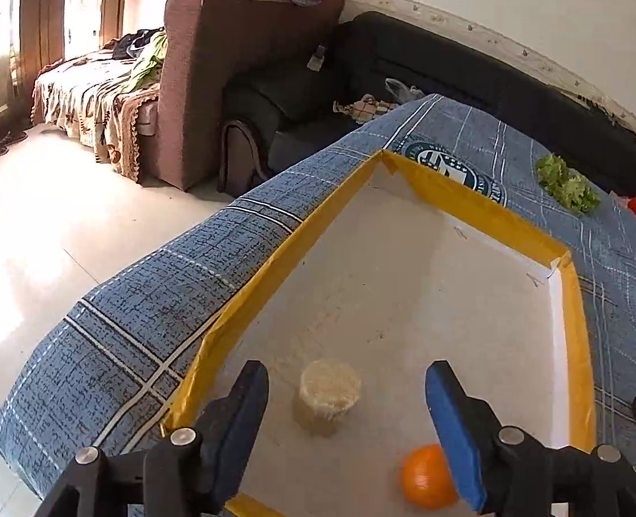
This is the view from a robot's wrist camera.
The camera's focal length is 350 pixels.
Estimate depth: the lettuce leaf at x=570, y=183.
48.7 cm
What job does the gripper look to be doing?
It looks to be reaching into the tray to pick up the pale cylindrical piece.
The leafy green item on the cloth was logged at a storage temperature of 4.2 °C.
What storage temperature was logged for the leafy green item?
4.2 °C
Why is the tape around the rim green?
It isn't green, the tape around the rim is yellow.
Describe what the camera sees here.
A two-fingered gripper is over a shallow white tray edged in yellow tape, holding a pale cylindrical piece and an orange ball-shaped item, on a blue patterned cloth in a room with a dark sofa and a bed behind.
